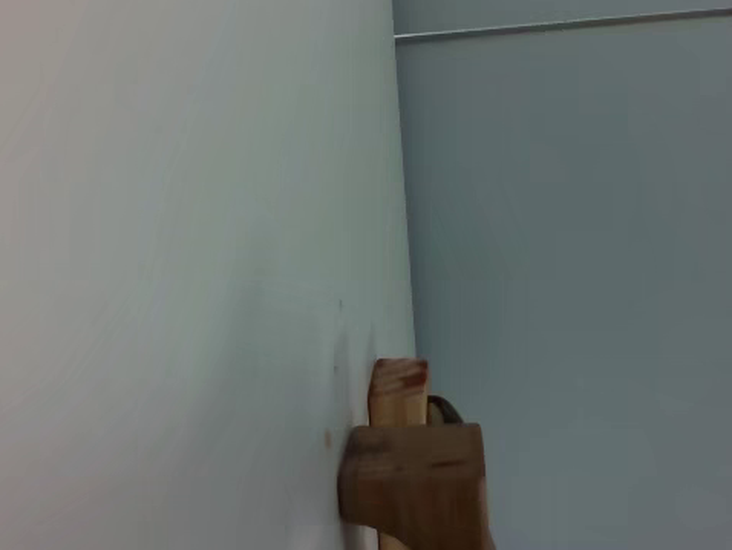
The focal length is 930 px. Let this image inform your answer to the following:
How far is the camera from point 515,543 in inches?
22.12

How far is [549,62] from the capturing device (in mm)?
484

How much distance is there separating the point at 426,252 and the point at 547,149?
0.09 metres

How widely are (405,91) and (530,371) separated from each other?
0.561 feet

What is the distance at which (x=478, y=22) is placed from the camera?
0.48 metres

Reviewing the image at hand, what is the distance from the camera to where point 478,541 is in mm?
191

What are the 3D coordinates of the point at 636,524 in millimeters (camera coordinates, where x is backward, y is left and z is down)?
(-547, -154, 143)

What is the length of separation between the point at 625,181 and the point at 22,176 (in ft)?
1.52

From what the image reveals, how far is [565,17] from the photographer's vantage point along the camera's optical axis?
47.6 cm

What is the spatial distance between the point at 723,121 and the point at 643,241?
0.233 feet

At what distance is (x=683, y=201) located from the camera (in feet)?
1.61

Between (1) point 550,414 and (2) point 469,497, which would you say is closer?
(2) point 469,497

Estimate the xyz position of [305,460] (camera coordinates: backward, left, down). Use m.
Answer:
(-0.159, 0.010, 0.032)

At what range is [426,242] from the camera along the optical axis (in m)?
0.52

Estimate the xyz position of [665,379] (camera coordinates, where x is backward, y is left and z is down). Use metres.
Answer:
(-0.519, -0.162, 0.057)

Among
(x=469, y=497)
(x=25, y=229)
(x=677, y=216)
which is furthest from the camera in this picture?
(x=677, y=216)

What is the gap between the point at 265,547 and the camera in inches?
4.97

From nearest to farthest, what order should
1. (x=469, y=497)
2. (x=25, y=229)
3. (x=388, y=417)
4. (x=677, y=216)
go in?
(x=25, y=229)
(x=469, y=497)
(x=388, y=417)
(x=677, y=216)

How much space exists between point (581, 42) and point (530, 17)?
0.093 feet

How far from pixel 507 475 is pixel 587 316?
4.19 inches

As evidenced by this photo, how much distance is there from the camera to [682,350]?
513mm

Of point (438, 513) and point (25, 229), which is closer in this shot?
point (25, 229)

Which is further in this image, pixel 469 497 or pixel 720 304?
pixel 720 304
